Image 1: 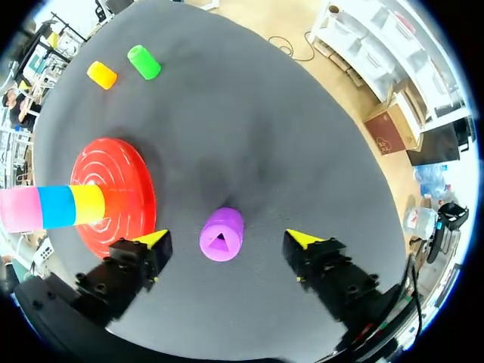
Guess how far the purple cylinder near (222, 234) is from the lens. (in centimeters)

11.3

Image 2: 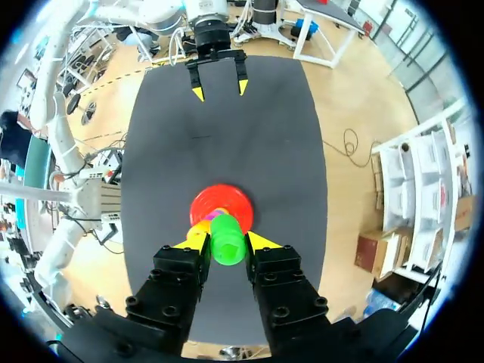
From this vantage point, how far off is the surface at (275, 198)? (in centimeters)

42.8

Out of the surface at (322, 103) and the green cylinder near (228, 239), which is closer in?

green cylinder near (228, 239)

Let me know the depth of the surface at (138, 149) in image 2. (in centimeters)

48.4

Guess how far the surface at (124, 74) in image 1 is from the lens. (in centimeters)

17.7

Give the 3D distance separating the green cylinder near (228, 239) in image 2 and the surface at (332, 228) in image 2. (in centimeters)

131.4

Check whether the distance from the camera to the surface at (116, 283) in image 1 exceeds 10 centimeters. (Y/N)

N

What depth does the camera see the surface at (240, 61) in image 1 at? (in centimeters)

16.0

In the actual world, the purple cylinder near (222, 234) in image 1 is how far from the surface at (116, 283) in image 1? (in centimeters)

8.2

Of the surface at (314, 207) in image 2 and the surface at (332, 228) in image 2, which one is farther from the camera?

surface at (332, 228) in image 2

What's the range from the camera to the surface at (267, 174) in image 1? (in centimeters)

15.4

